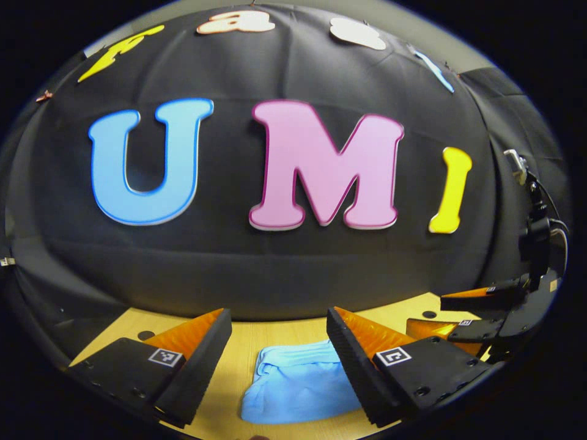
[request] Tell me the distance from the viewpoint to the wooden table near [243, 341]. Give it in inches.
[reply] 14.8 in.
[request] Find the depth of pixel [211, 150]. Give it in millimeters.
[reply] 309 mm.
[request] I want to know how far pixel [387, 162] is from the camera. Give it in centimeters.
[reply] 37.7 cm.
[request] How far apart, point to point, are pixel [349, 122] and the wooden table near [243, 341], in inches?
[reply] 23.9 in.
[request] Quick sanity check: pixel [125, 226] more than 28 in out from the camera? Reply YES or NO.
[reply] NO.
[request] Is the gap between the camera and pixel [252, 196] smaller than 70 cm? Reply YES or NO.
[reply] YES.
